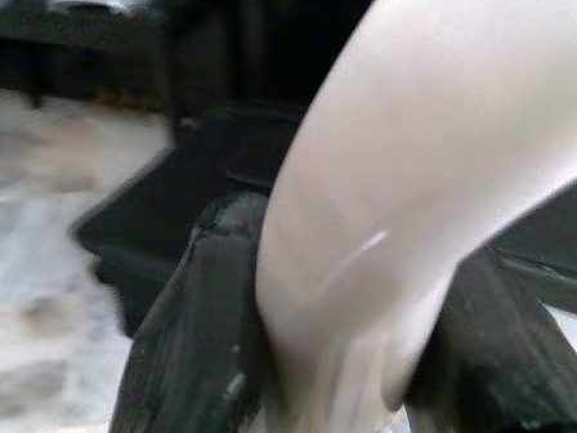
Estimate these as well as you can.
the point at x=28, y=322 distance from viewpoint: 93.7 cm.
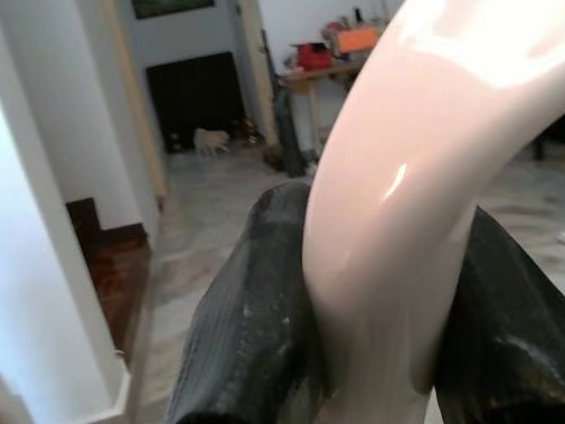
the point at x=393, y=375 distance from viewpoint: 6.7 cm.
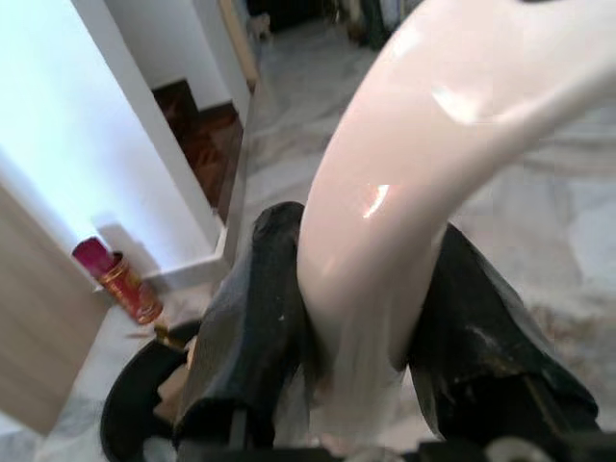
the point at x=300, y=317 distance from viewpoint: 6.2 cm.
